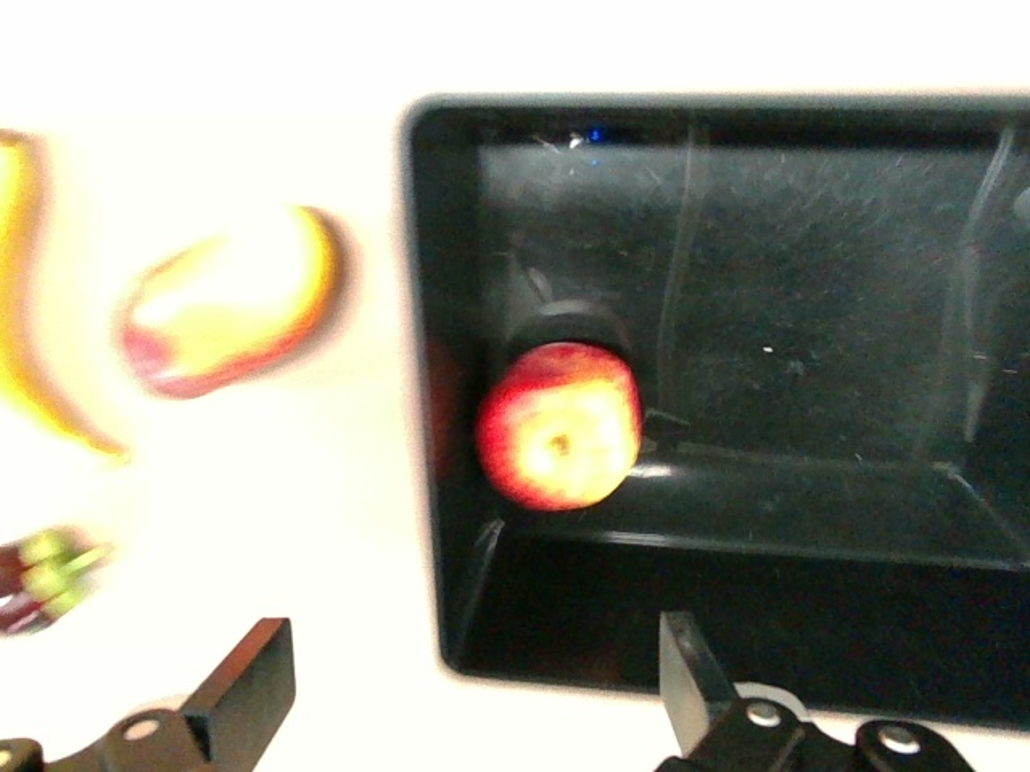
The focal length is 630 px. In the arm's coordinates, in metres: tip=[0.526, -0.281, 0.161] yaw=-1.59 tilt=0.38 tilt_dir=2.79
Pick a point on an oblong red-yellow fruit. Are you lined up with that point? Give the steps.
Oblong red-yellow fruit: pixel (222, 309)
Spot straight below the gripper: (529, 419)
Error right in the image ~ -0.133 m
Error up in the image ~ 0.046 m
Image right, in the arm's axes = (cos(yaw), sin(yaw)) = (cos(-1.59), sin(-1.59)) = (-0.019, -1.000)
Image up, in the arm's axes = (-sin(yaw), cos(yaw)) = (1.000, -0.019)
Move = error right * image right + error up * image up = -0.133 * (-0.019, -1.000) + 0.046 * (1.000, -0.019) = (0.049, 0.132) m
Target = tip + move = (0.526, -0.281) + (0.049, 0.132) = (0.575, -0.149) m
Distance to move = sqrt(0.049**2 + 0.132**2) = 0.141 m
Lined up (within 0.02 m)? 0.141 >= 0.02, so no
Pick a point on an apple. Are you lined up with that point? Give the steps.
Apple: pixel (559, 422)
Spot straight below the gripper: (529, 419)
Error right in the image ~ 0.013 m
Error up in the image ~ 0.000 m
Image right, in the arm's axes = (cos(yaw), sin(yaw)) = (cos(-1.59), sin(-1.59)) = (-0.019, -1.000)
Image up, in the arm's axes = (-sin(yaw), cos(yaw)) = (1.000, -0.019)
Move = error right * image right + error up * image up = 0.013 * (-0.019, -1.000) + 0.000 * (1.000, -0.019) = (0.000, -0.013) m
Target = tip + move = (0.526, -0.281) + (0.000, -0.013) = (0.526, -0.294) m
Distance to move = sqrt(0.000**2 + (-0.013)**2) = 0.013 m
Lined up (within 0.02 m)? 0.013 < 0.02, so yes
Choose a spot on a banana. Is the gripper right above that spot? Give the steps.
Banana: pixel (26, 390)
Spot straight below the gripper: (529, 419)
Error right in the image ~ -0.291 m
Error up in the image ~ -0.017 m (measured parallel to the ground, though from here the point appears above the landing spot)
Image right, in the arm's axes = (cos(yaw), sin(yaw)) = (cos(-1.59), sin(-1.59)) = (-0.019, -1.000)
Image up, in the arm's axes = (-sin(yaw), cos(yaw)) = (1.000, -0.019)
Move = error right * image right + error up * image up = -0.291 * (-0.019, -1.000) + (-0.017) * (1.000, -0.019) = (-0.011, 0.291) m
Target = tip + move = (0.526, -0.281) + (-0.011, 0.291) = (0.515, 0.010) m
Distance to move = sqrt((-0.011)**2 + 0.291**2) = 0.291 m
Lined up (within 0.02 m)? 0.291 >= 0.02, so no
